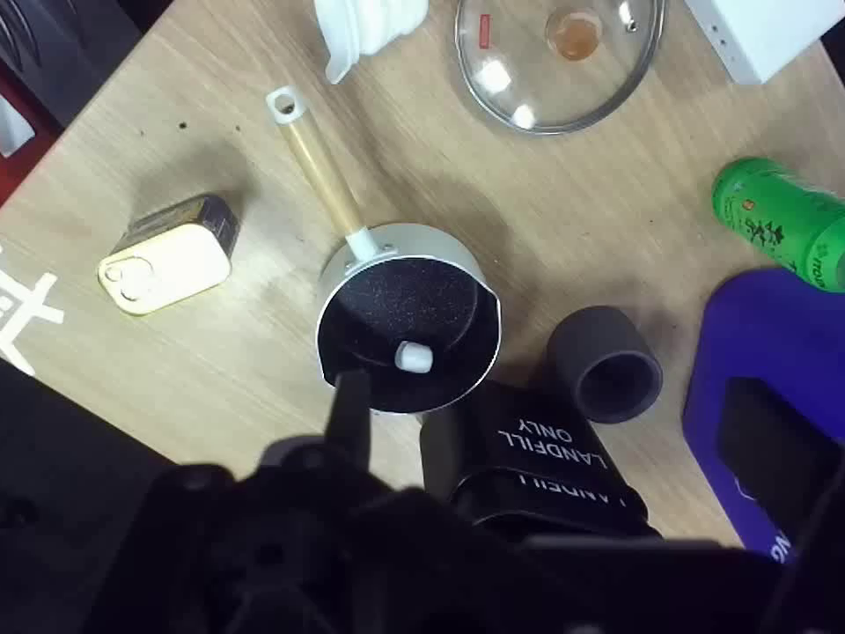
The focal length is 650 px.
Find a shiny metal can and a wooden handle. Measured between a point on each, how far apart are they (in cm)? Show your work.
Shiny metal can: at (170, 261), depth ≈ 50.2 cm
Wooden handle: at (322, 173), depth ≈ 48.5 cm
Offset in the image plane ≈ 13.7 cm
Depth offset = 50.2 - 48.5 = 1.7 cm
Total distance = √(offset in the image plane² + depth offset²) = √(13.7² + 1.7²) = 13.8 cm
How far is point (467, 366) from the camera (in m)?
0.599
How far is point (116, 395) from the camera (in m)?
0.654
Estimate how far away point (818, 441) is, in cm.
12.7
